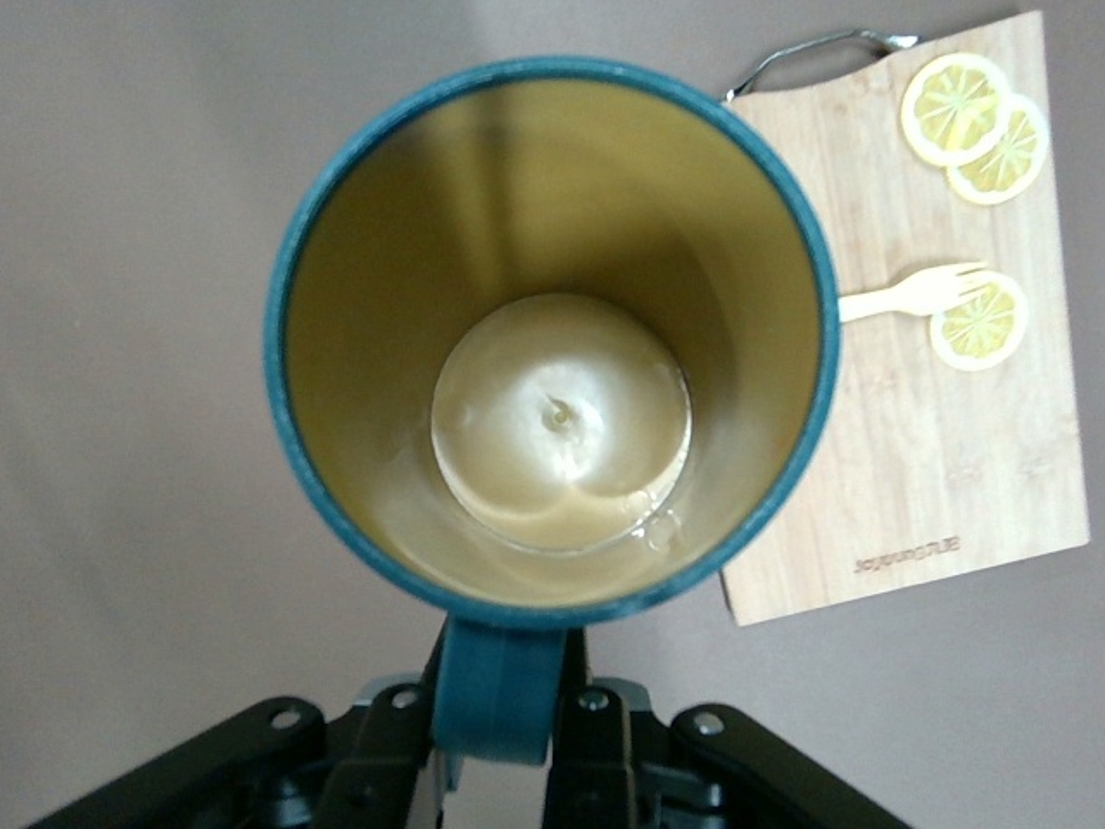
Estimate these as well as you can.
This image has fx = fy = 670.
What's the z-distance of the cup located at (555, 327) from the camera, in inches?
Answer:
7.1 inches
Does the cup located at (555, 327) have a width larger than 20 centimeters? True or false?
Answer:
False
